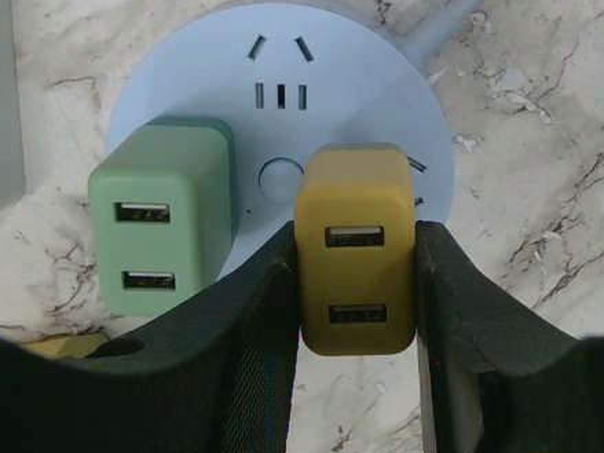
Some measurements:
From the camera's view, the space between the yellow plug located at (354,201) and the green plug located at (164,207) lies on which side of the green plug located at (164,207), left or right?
right
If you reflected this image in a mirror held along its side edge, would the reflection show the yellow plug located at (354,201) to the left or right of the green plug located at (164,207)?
left
